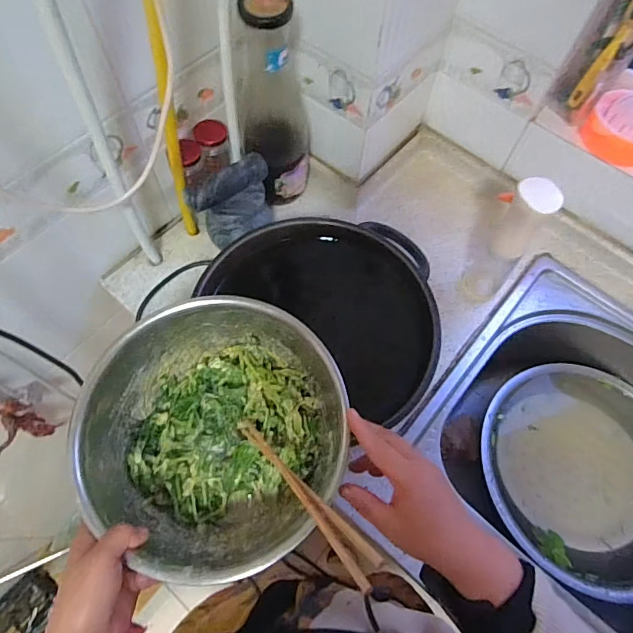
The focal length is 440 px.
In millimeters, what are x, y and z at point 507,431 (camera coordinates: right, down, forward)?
(321, 194, 747)

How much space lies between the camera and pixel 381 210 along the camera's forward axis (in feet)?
2.488

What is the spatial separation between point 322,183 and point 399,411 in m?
0.423

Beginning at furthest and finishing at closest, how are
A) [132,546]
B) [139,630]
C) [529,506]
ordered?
1. [139,630]
2. [529,506]
3. [132,546]

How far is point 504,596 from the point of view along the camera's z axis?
335mm

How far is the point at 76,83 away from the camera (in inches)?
16.68

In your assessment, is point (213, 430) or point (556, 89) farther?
point (556, 89)

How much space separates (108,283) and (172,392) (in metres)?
0.275

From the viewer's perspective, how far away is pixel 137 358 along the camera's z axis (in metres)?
0.464

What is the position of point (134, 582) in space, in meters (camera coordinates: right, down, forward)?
(-0.157, 0.229, 0.382)

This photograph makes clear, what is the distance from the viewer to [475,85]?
68.8cm

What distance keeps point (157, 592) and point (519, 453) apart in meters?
0.968

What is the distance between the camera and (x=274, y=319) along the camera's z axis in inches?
18.17

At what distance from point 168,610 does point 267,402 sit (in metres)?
0.940

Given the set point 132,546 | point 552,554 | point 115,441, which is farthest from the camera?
point 552,554

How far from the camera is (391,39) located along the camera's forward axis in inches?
21.00

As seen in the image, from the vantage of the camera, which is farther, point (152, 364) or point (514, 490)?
point (514, 490)

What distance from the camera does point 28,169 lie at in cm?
49.1

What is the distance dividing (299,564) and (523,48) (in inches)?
29.28

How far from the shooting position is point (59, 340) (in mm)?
682

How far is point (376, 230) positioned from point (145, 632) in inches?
43.97

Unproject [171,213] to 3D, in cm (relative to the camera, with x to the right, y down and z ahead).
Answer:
(-23.9, -17.0, 73.2)
